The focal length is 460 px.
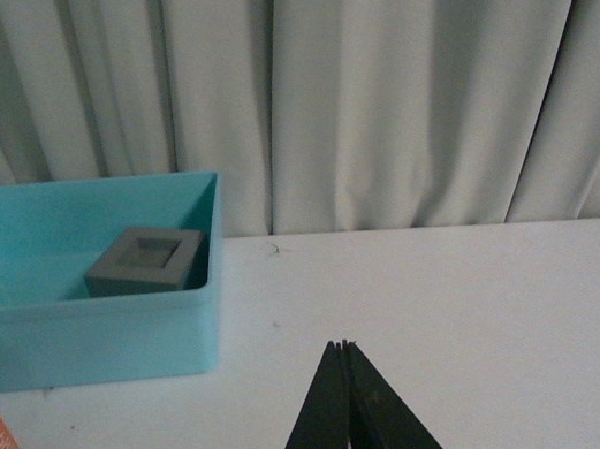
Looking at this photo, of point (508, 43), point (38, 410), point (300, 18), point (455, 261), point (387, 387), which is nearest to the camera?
point (387, 387)

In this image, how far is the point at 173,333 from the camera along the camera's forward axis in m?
0.370

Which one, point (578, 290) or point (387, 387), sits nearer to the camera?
point (387, 387)

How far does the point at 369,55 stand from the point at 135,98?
255mm

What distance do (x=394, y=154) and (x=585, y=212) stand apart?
0.305 m

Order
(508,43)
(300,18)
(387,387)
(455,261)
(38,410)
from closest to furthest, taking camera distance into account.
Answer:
(387,387) < (38,410) < (300,18) < (508,43) < (455,261)

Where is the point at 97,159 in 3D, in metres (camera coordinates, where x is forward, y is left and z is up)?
(0.549, 0.245, 0.078)

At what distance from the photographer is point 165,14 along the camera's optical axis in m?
0.452

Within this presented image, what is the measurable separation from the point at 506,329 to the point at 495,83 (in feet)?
0.889

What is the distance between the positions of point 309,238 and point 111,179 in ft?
0.840

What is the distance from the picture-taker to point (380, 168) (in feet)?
1.928

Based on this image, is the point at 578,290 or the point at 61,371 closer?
the point at 61,371

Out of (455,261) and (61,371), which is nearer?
(61,371)

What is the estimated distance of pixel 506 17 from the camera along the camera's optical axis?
48.3 cm

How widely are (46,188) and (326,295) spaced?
351mm

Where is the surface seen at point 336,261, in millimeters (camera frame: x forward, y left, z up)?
(563, -45, -46)

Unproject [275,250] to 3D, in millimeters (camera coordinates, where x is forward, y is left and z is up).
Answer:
(586, 31, -34)

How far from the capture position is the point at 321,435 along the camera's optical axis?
6.9cm

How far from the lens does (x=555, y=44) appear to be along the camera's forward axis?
498mm

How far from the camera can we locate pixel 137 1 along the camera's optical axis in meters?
0.445

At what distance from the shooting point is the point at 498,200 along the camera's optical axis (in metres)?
0.619

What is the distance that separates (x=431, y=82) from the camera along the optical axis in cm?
53.3

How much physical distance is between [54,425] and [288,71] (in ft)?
1.317
